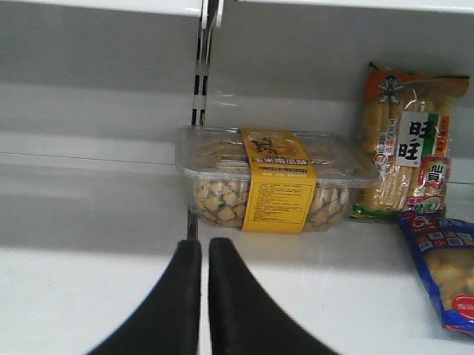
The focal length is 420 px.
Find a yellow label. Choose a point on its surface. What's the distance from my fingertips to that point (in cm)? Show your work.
Where the fingertips would meet: at (202, 272), depth ~ 12.0 cm
Yellow label: at (275, 180), depth ~ 46.4 cm
Ahead = object depth - fingertip depth = 46.4 - 12.0 = 34.4 cm
Right of the fingertips ~ 8.1 cm
Down from the fingertips ~ -1.6 cm
Straight-line distance = sqrt(ahead**2 + right**2 + down**2) = sqrt(34.4**2 + 8.1**2 + (-1.6)**2) = 35.4 cm
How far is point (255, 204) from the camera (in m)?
0.48
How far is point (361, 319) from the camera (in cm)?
39.6
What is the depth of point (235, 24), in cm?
54.6
